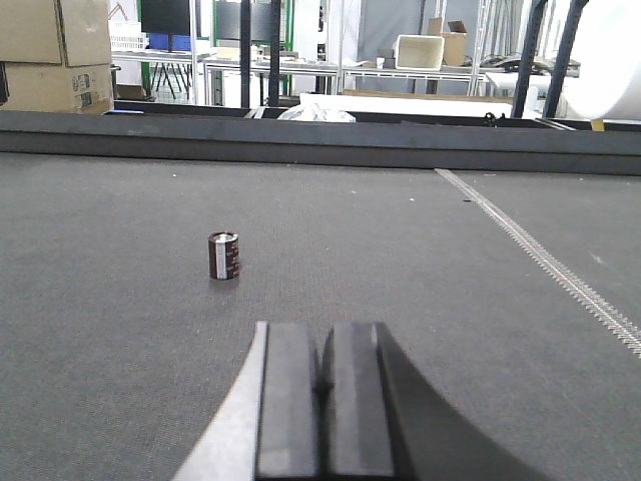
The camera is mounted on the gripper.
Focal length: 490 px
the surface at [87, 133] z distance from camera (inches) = 36.9
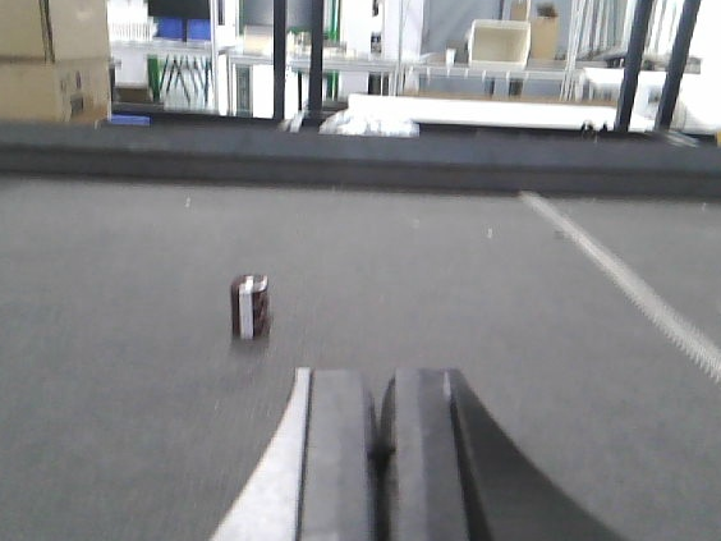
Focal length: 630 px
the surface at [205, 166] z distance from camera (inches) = 36.8
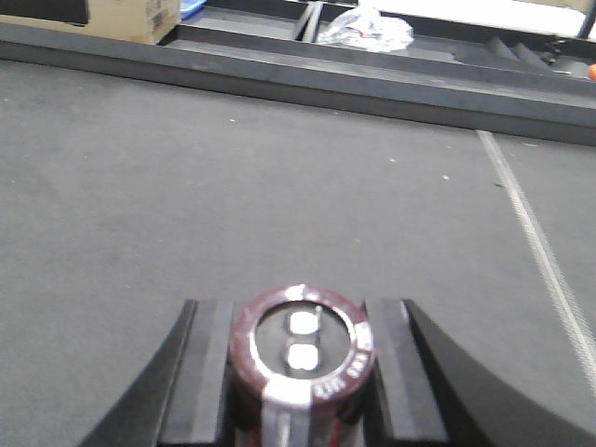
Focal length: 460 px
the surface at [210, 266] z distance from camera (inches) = 22.3
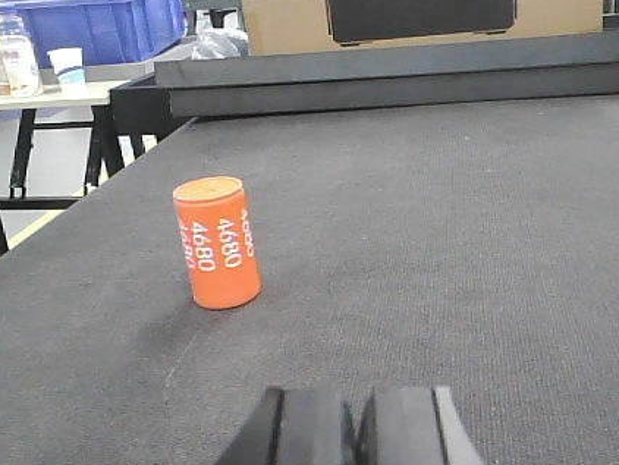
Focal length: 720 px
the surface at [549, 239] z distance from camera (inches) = 20.7
